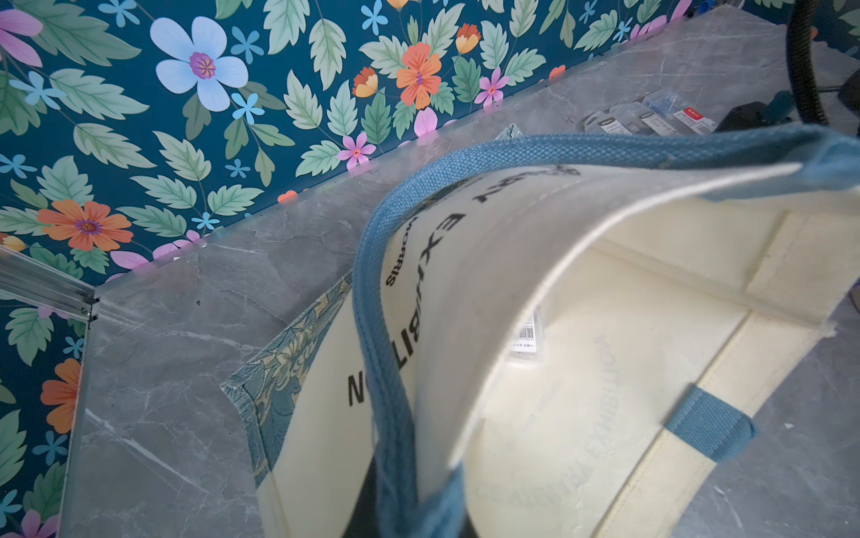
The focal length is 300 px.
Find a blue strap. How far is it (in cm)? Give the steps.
Pixel: (706, 423)
Opposite edges: (697, 450), (728, 403)
Size in pixels = sqrt((728 - 697)^2 + (450 - 403)^2) = 56 px
True size ≈ 4.0 cm
Distance = focal length * true size / size in pixels = 300 * 4.0 / 56 = 21.4 cm
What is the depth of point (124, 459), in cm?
33.6
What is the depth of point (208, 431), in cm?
33.5
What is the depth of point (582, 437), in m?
0.240
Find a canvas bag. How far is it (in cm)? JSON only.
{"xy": [580, 441], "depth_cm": 23.9}
